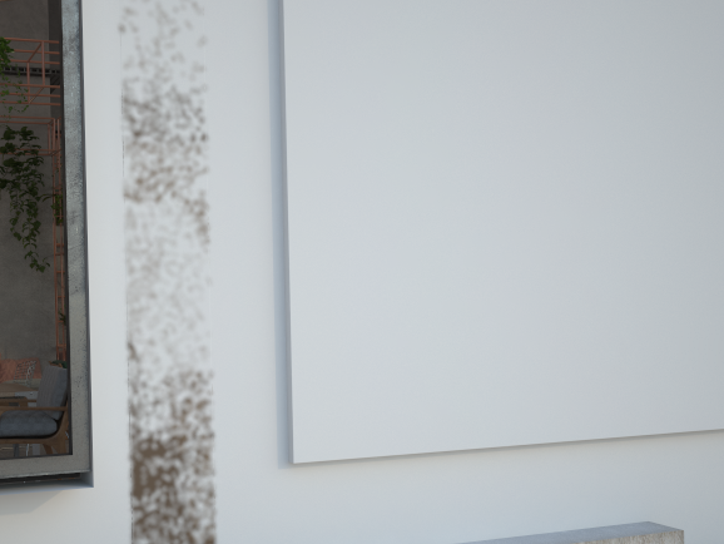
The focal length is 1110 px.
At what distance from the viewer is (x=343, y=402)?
5687 mm

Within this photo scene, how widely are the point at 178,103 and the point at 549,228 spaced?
7.17 feet

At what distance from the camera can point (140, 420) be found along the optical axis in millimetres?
5299

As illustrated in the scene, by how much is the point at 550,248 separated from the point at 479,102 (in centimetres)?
91

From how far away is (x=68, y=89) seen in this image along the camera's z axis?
495 cm

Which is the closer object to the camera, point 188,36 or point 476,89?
point 188,36

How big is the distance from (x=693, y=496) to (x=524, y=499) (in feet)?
3.91

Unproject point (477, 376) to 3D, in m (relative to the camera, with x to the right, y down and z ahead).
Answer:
(0.62, 0.57, 6.04)

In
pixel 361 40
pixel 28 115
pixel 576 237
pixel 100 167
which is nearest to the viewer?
pixel 100 167

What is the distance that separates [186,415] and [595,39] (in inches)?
124

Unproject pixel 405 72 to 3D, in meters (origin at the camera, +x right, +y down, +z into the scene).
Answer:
(0.22, -1.05, 5.90)

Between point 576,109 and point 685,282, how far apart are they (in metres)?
1.23

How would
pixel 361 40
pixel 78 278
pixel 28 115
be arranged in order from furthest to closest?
pixel 28 115 → pixel 361 40 → pixel 78 278

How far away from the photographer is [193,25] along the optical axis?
5.49 metres

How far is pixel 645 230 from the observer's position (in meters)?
6.55

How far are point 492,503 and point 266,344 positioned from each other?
5.27 feet

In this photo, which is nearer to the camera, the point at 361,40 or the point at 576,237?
the point at 361,40

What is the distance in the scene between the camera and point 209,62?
552cm

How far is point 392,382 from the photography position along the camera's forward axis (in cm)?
581

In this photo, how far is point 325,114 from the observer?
5695 millimetres

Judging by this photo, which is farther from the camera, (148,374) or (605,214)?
(605,214)

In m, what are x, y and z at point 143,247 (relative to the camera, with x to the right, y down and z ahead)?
(-1.06, -0.12, 5.34)

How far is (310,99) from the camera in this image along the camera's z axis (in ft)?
18.6
